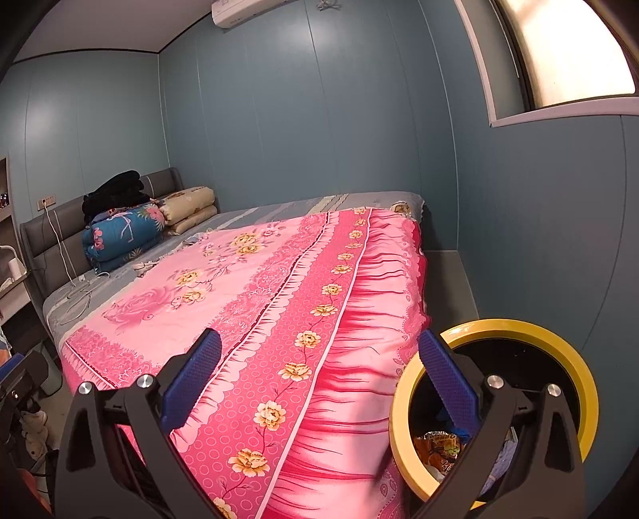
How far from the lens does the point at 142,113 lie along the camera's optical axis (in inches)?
69.51

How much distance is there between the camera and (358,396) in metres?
0.306

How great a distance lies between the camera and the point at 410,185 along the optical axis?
5.304ft

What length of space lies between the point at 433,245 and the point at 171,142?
2.813m

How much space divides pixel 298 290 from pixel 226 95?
6.776 ft

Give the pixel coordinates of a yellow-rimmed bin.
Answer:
(575, 359)

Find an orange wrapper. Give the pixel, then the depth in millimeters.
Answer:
(437, 449), 205 millimeters

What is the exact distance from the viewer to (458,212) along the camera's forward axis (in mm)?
1560

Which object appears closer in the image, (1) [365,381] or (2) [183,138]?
(1) [365,381]

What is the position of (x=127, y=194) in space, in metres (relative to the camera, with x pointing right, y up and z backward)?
(-1.421, 0.474, -1.344)

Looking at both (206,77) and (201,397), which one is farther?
(206,77)

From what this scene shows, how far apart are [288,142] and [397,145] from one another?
84.3 cm

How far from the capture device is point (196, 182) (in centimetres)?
223.9

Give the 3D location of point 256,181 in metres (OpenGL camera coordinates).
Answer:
(-0.567, 0.674, -2.019)

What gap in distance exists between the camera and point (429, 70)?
3.877ft

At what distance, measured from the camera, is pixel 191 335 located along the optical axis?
1.671 ft

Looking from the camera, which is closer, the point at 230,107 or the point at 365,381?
the point at 365,381

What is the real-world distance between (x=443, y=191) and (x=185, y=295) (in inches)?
65.49

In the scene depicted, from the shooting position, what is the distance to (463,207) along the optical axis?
1.383m
